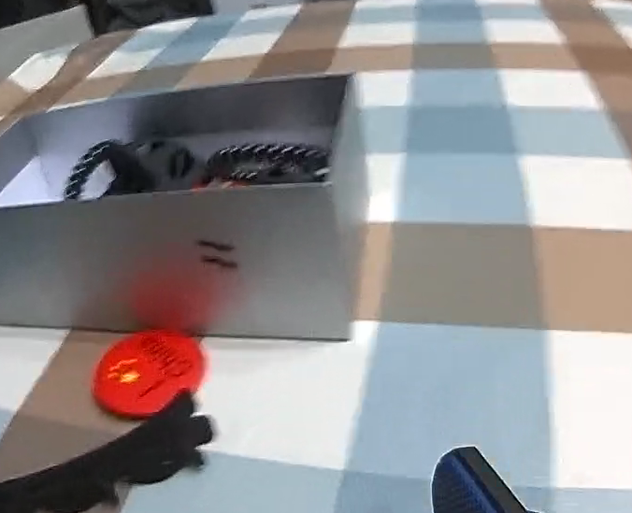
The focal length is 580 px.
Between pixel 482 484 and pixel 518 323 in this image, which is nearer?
pixel 482 484

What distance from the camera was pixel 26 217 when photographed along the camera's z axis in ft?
0.627

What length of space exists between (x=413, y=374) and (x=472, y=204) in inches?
4.07

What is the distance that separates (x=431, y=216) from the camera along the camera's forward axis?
10.18 inches

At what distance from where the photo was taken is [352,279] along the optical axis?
8.01 inches

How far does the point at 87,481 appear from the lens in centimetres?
16.0

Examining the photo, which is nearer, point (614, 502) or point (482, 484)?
point (482, 484)

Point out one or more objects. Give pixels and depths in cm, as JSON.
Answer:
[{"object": "silver box", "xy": [146, 243], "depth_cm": 19.1}, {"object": "red round badge", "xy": [150, 374], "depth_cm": 19.5}, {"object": "curved black toothed hair clip", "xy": [90, 486], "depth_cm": 16.0}]

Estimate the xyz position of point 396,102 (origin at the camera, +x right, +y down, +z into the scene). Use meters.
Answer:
(0.054, -0.098, 0.361)

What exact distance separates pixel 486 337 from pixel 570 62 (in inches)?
11.26

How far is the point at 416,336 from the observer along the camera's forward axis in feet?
0.667

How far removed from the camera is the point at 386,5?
0.556 meters

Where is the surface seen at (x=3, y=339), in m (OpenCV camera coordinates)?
(-0.139, 0.037, 0.230)

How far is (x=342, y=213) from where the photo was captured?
18.5 cm

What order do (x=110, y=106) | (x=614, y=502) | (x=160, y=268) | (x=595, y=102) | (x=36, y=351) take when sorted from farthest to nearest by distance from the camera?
(x=595, y=102) > (x=110, y=106) > (x=36, y=351) > (x=160, y=268) > (x=614, y=502)

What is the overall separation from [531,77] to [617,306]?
225mm

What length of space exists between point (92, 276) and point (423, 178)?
16.6 cm

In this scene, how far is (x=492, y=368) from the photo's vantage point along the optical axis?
0.187 metres
